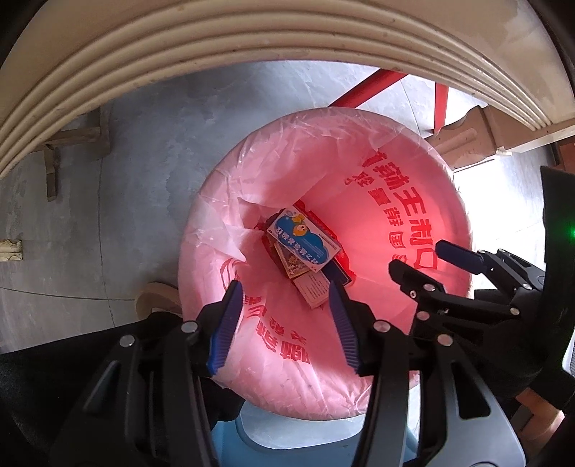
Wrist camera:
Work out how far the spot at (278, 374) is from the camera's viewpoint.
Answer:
Close to 0.167 m.
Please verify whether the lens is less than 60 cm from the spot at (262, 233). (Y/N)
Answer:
Y
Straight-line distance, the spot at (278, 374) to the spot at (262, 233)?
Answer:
I'd say 0.225 m.
